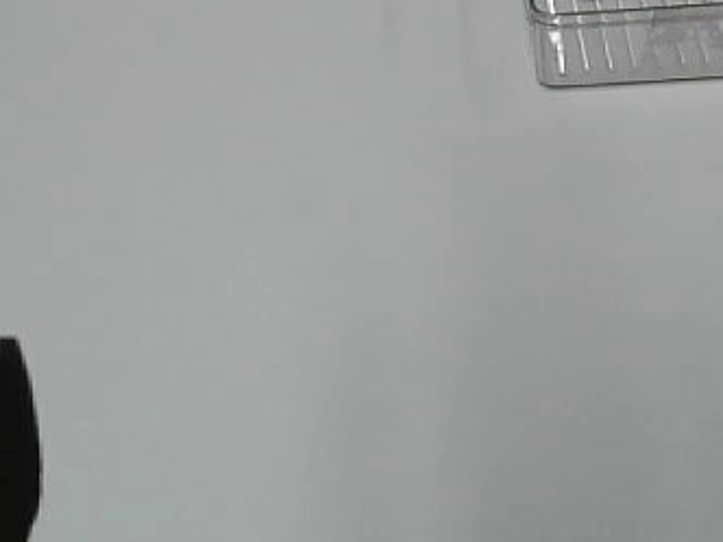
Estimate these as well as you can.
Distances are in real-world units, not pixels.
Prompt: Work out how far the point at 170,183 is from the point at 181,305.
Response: 60 mm

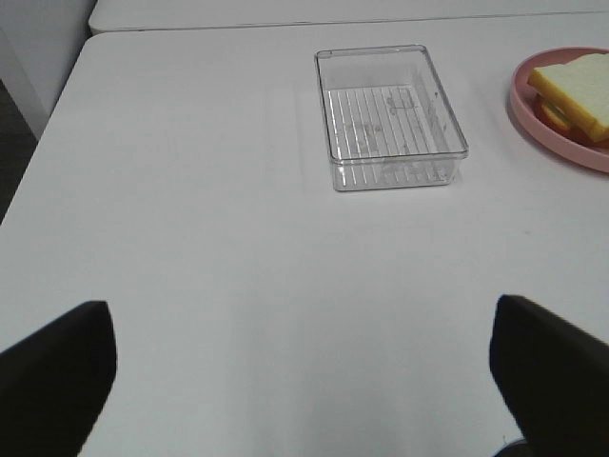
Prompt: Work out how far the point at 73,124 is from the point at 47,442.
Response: 529 mm

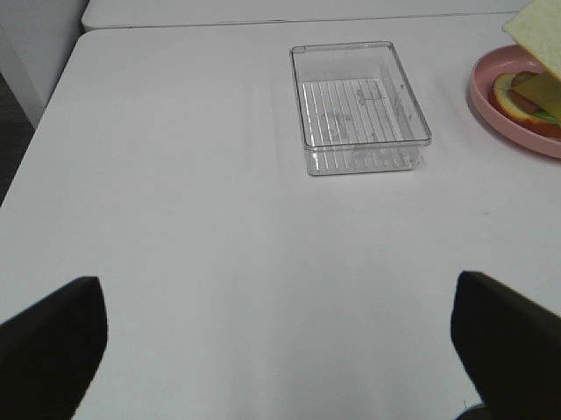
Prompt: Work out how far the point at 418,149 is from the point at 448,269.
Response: 130 mm

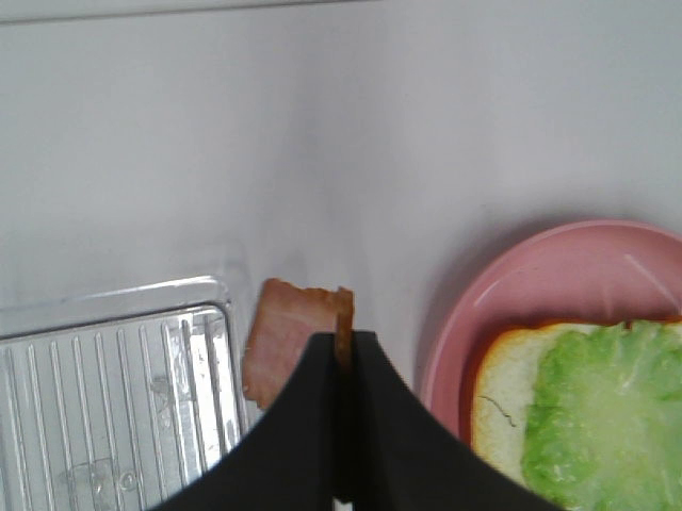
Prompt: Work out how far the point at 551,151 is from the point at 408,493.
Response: 287 mm

